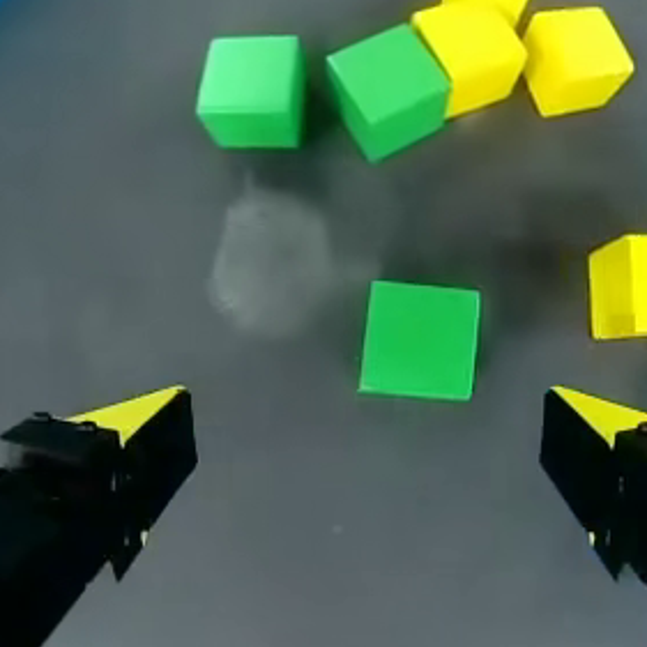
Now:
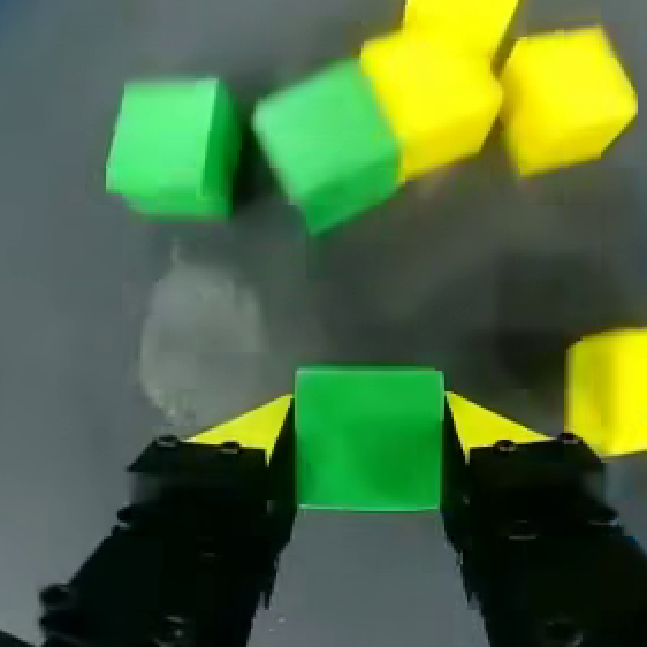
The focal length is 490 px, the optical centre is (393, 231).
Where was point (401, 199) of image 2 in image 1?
[443, 135]
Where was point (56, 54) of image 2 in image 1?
[121, 16]
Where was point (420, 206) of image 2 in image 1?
[458, 141]
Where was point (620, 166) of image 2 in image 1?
[620, 117]
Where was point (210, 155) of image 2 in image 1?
[292, 94]
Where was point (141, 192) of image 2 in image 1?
[228, 125]
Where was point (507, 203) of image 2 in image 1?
[527, 143]
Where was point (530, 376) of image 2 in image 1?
[553, 284]
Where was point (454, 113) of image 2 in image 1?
[493, 63]
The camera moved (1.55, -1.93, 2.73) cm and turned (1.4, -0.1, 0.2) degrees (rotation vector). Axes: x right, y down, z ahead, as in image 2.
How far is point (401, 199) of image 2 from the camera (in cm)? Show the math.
Match in image 1: (443, 135)
Lens distortion: small
Without the rotation = (443, 135) rotated by (-1.4, 0.1, -0.2) degrees = (443, 147)
Shift in y = 147 - 199 = -52 px
Pixels from centre = 147 - 231 = -84 px
Depth = (focal length * move down - pixels from centre * move ahead) / shift = (490 * (-1.93) - (-84) * 2.73) / (-52) = (-945.7 - (-229.32)) / (-52) = -716.38 / (-52) = 13.8 cm
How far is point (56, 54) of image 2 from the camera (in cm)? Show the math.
Match in image 1: (121, 16)
Lens distortion: too large to triangulate
Depth by eye ≈ 15.7 cm
